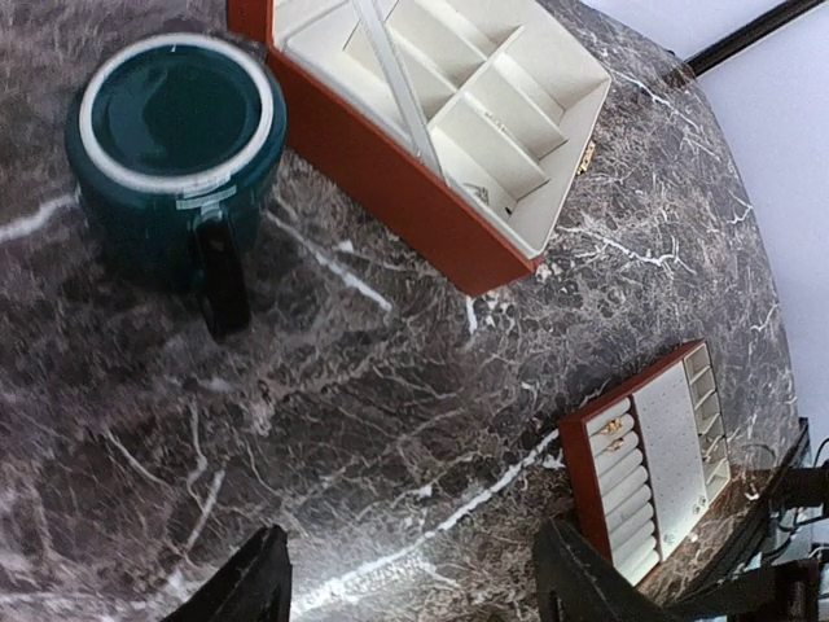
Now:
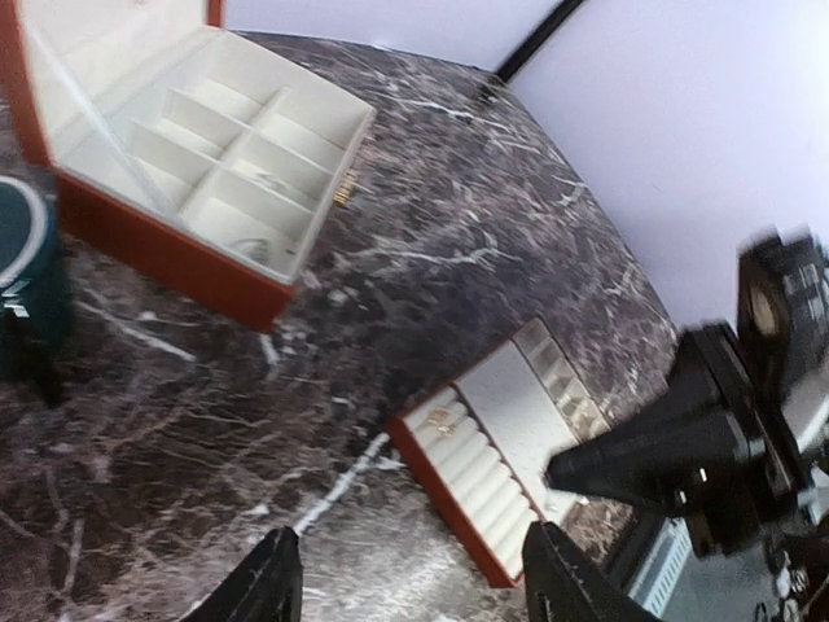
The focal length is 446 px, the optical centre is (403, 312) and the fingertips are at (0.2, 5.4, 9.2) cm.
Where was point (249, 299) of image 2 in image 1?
[476, 260]
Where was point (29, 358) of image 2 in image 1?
[212, 271]
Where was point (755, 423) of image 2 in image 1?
out of view
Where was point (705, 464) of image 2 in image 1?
out of view
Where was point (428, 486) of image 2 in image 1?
[579, 492]
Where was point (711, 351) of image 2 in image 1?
out of view
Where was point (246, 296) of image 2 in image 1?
[476, 256]
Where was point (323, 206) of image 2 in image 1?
[567, 175]
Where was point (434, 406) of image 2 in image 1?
[612, 415]
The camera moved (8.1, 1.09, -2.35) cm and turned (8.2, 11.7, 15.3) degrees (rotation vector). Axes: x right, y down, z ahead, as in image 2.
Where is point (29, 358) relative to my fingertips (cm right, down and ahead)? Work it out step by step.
Match in image 1: (212, 271)
Lens distortion: too large to triangulate
Depth by eye ≈ 15.2 cm
Right of the camera ≈ -17.0 cm
Down from the camera ≈ 2.1 cm
From the fingertips = (right, down, depth) − fingertips = (-17.0, 2.1, 15.2) − (0.2, 5.4, 9.2) = (-17.2, -3.3, 6.0) cm
Would the fingertips close on that exact spot? no
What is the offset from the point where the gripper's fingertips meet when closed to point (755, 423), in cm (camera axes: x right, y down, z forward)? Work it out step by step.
Match in image 1: out of view, so can't triangulate
Depth by eye ≈ 13.9 cm
Right of the camera ≈ 14.5 cm
Down from the camera ≈ 4.5 cm
From the fingertips = (right, down, depth) − fingertips = (14.5, 4.5, 13.9) − (0.2, 5.4, 9.2) = (14.3, -0.9, 4.7) cm
Would the fingertips close on that exact spot? no
